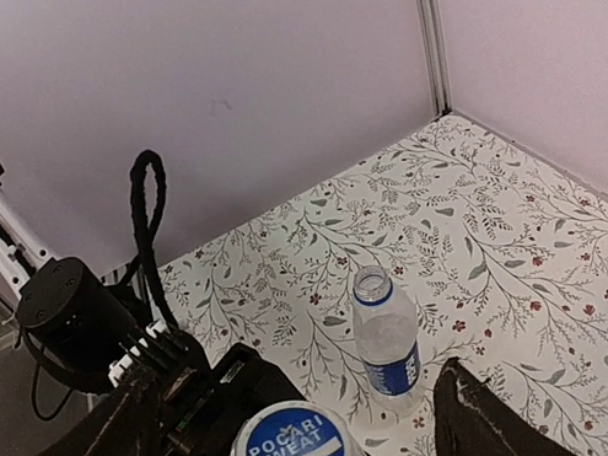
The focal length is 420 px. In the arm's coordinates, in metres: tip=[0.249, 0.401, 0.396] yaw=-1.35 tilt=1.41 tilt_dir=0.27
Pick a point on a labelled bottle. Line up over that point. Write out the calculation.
Labelled bottle: pixel (386, 341)
Where the gripper would land: (307, 401)
Error right in the image ≈ 0.014 m
Error up in the image ≈ 0.134 m
Image right, in the arm's axes = (cos(yaw), sin(yaw)) = (cos(-1.35), sin(-1.35)) = (0.219, -0.976)
Image up, in the arm's axes = (-sin(yaw), cos(yaw)) = (0.976, 0.219)
Move = error right × image right + error up × image up = 0.014 × (0.219, -0.976) + 0.134 × (0.976, 0.219) = (0.134, 0.016) m
New position = tip + move = (0.249, 0.401) + (0.134, 0.016) = (0.383, 0.417) m
Length of the move = √(0.134² + 0.016²) = 0.135 m
Lined up already (within 0.02 m)? 0.135 ≥ 0.02, so no
